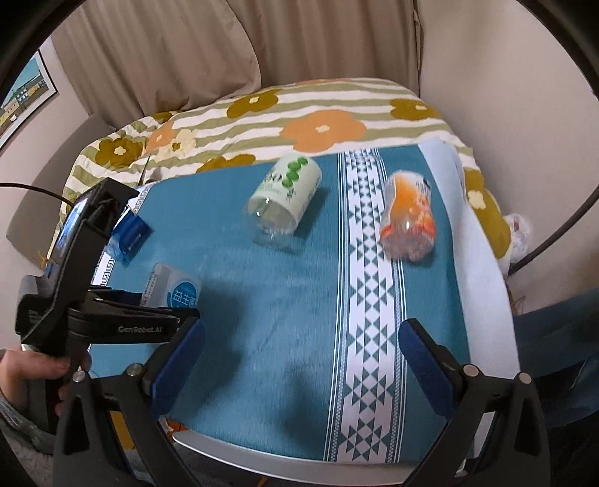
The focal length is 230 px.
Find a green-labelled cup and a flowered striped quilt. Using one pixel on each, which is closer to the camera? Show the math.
Green-labelled cup: at (285, 200), depth ≈ 23.4 cm
Flowered striped quilt: at (300, 120), depth ≈ 75.4 cm
Compare the depths: 23.4 < 75.4
Closer to the camera: green-labelled cup
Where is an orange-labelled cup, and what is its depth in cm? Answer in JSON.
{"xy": [408, 221], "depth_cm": 19.7}
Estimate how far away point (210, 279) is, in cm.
26.8
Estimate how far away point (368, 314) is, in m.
0.216
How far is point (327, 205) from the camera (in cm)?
29.3
